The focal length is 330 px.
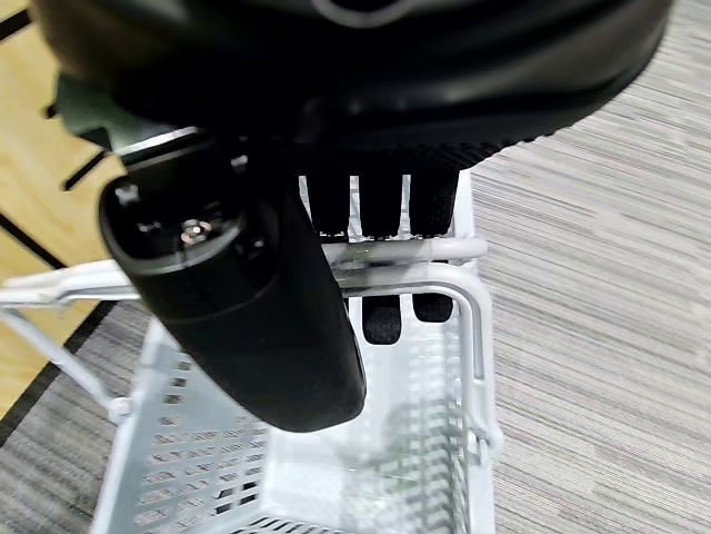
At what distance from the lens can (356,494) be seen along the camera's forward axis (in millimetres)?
400

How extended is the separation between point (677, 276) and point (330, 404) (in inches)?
38.45

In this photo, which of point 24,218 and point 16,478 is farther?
point 16,478

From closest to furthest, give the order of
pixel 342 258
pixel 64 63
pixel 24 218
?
pixel 64 63 → pixel 342 258 → pixel 24 218

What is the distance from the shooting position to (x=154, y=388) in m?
0.25

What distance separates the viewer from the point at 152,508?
24.3cm

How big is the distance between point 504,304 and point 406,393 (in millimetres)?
365

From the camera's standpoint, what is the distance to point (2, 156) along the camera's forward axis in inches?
15.07

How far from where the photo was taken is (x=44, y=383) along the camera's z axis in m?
0.60

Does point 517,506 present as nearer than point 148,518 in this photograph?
No

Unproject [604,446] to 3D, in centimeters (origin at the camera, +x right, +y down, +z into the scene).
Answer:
(43.1, 29.1, 57.4)

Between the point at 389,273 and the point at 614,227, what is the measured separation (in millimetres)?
937

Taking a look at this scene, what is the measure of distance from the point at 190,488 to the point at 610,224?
973 mm

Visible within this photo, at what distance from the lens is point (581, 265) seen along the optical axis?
753 mm

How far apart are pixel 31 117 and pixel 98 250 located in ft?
0.70

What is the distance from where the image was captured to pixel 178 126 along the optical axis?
0.05 meters

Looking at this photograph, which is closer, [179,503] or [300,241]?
[300,241]

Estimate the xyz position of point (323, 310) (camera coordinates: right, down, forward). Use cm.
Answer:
(-0.6, 0.7, 6.9)

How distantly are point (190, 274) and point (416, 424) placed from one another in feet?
1.46

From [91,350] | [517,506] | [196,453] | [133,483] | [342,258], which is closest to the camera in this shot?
[342,258]

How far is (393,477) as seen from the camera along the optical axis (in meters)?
0.41

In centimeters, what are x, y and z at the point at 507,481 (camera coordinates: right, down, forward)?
(25.1, 33.4, 55.0)

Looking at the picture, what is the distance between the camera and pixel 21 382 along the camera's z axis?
49.7 cm
